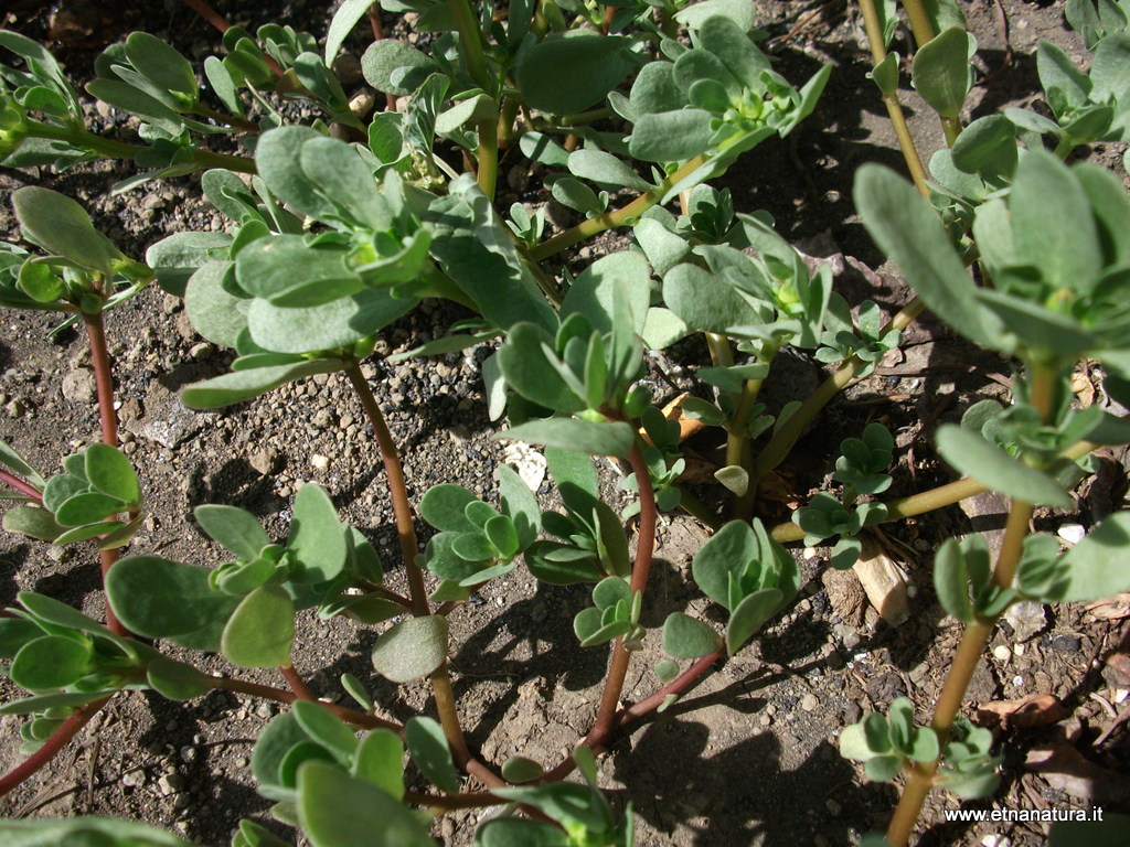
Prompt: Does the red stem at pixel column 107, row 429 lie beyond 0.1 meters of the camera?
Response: yes

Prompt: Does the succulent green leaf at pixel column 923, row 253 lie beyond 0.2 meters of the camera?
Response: no

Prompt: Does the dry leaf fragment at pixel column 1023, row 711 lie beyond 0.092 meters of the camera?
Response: yes

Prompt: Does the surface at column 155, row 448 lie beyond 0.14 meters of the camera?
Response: yes

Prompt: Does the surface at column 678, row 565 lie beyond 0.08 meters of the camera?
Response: yes

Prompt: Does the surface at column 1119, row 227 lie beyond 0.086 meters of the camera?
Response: yes

